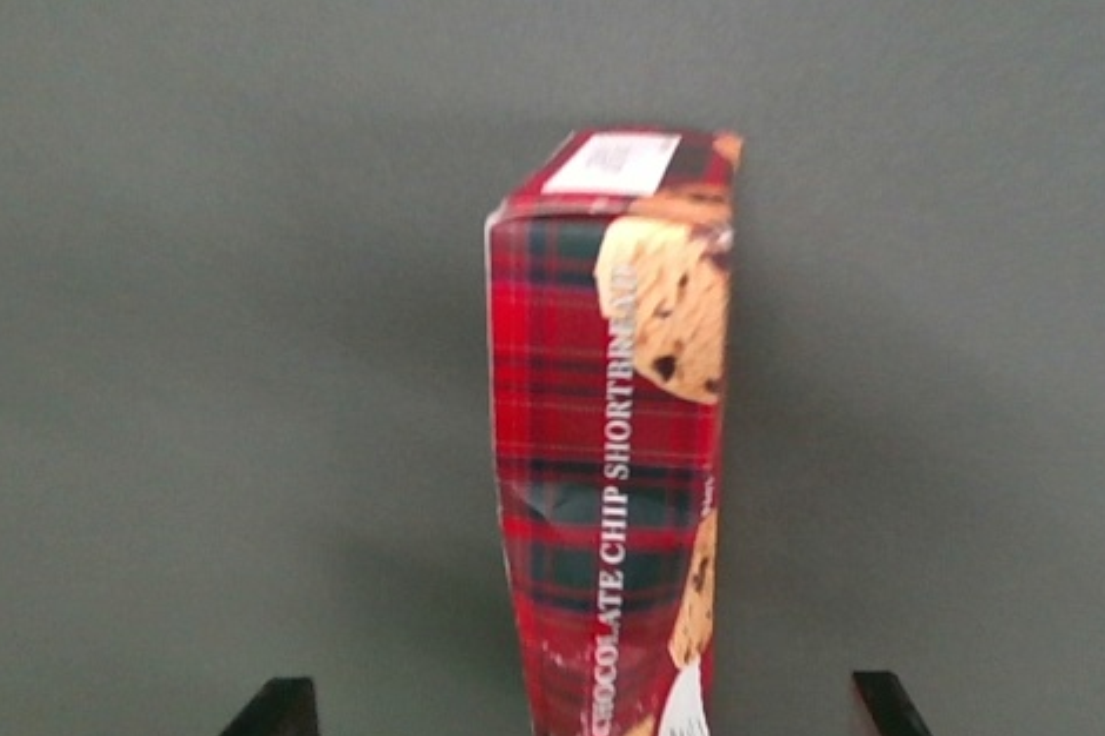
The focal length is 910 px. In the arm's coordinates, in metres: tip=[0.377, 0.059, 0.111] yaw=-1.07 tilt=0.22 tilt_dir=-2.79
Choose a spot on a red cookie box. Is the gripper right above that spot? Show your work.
Red cookie box: pixel (619, 516)
Spot straight below the gripper: (583, 627)
Offset right in the picture ~ 0.007 m
Offset up in the picture ~ 0.026 m
Picture right, in the arm's axes = (cos(yaw), sin(yaw)) = (cos(-1.07), sin(-1.07)) = (0.480, -0.877)
Picture up, in the arm's axes = (-sin(yaw), cos(yaw)) = (0.877, 0.480)
Move = offset right * picture right + offset up * picture up = 0.007 * (0.480, -0.877) + 0.026 * (0.877, 0.480) = (0.026, 0.006) m
Target = tip + move = (0.377, 0.059) + (0.026, 0.006) = (0.403, 0.065) m
Distance to move = sqrt(0.026**2 + 0.006**2) = 0.027 m
Lined up (within 0.02 m)? 0.027 >= 0.02, so no
